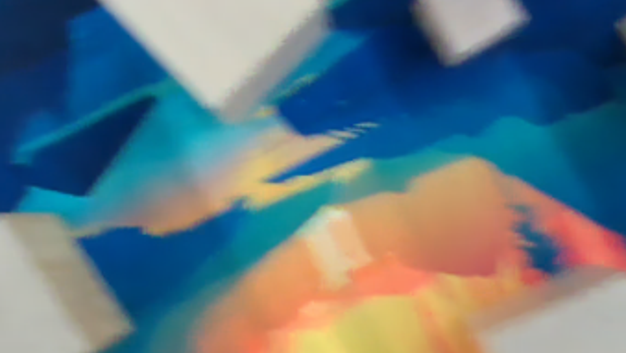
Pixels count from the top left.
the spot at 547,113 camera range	364 mm.
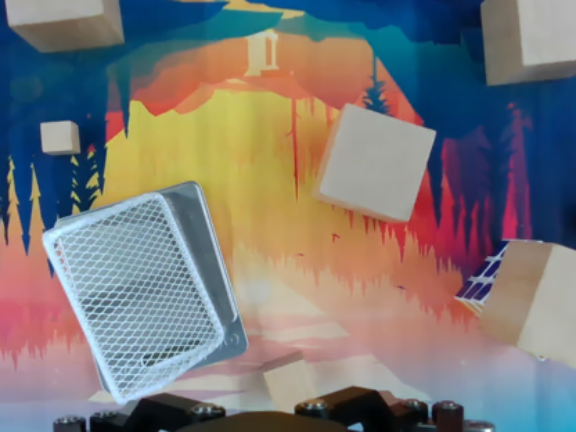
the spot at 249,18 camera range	448 mm.
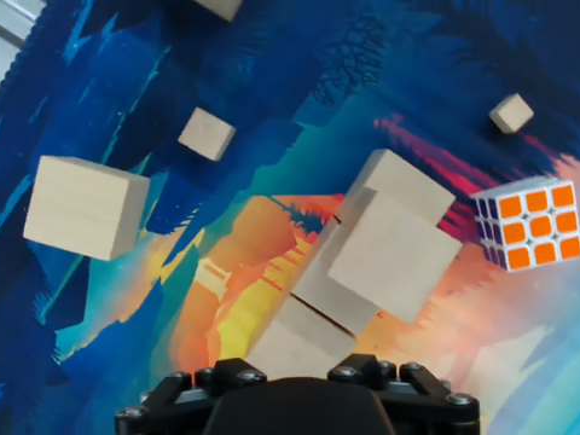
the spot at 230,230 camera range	441 mm.
